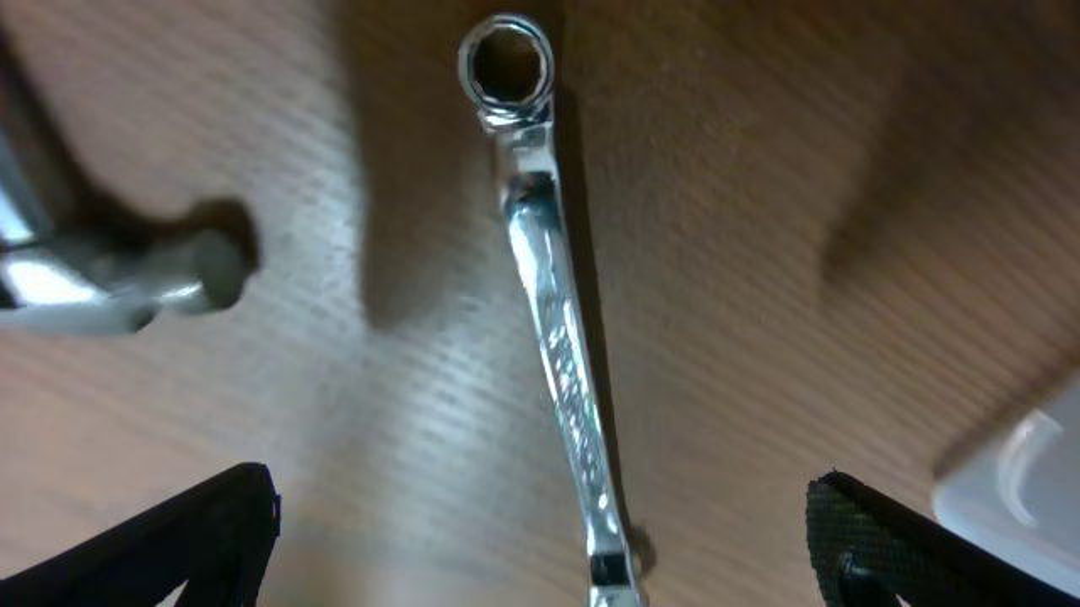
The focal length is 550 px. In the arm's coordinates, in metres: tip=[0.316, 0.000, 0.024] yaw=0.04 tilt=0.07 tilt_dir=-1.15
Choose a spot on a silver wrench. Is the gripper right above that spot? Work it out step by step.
Silver wrench: pixel (503, 53)
Spot straight below the gripper: (536, 368)
Error right in the image ≈ -0.006 m
Error up in the image ≈ 0.067 m
Image right, in the arm's axes = (cos(yaw), sin(yaw)) = (cos(0.04), sin(0.04)) = (0.999, 0.040)
Image up, in the arm's axes = (-sin(yaw), cos(yaw)) = (-0.040, 0.999)
Move = error right × image right + error up × image up = -0.006 × (0.999, 0.040) + 0.067 × (-0.040, 0.999) = (-0.009, 0.067) m
New position = tip + move = (0.316, 0.000) + (-0.009, 0.067) = (0.307, 0.067) m
Distance to move = √((-0.009)² + 0.067²) = 0.068 m
Lined up (within 0.02 m)? 0.068 ≥ 0.02, so no
